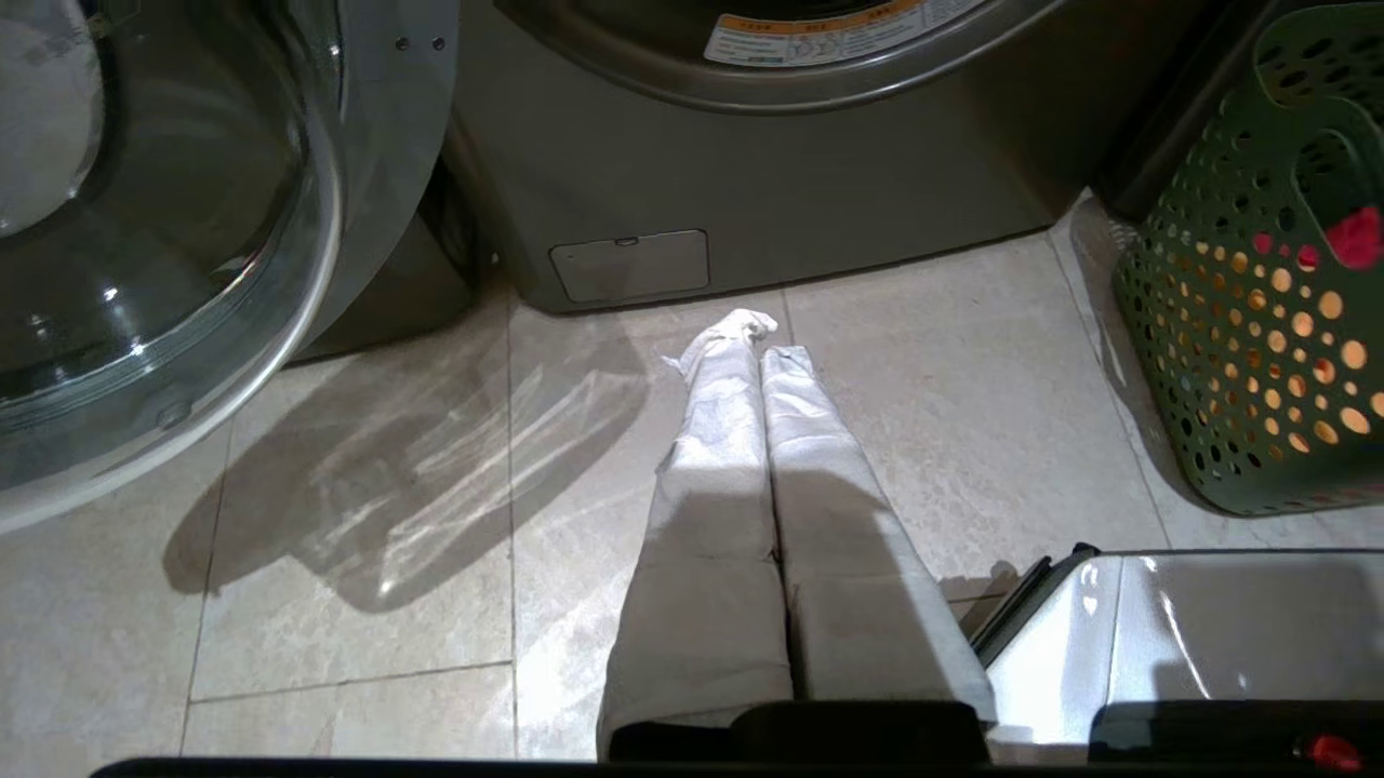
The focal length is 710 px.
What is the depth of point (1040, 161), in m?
0.70
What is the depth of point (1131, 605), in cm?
44.4
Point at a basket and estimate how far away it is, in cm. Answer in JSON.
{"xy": [1243, 357], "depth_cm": 58.0}
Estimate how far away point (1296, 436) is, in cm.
53.8
